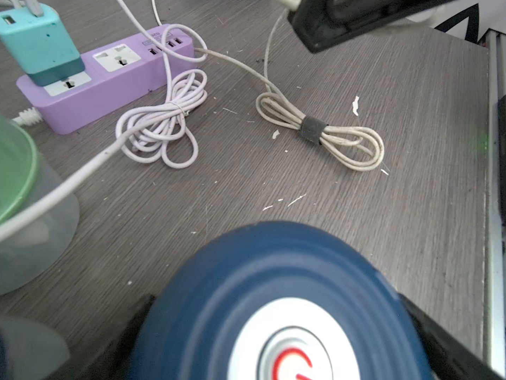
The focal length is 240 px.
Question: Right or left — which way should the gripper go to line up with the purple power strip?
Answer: left

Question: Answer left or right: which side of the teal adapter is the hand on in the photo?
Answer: right

